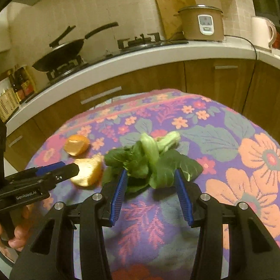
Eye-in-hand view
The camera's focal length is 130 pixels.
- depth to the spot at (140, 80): 40.3 centimetres.
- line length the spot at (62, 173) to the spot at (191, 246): 17.4 centimetres.
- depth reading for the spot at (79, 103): 40.6 centimetres.
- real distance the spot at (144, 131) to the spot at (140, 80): 24.0 centimetres.
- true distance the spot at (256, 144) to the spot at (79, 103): 48.3 centimetres.
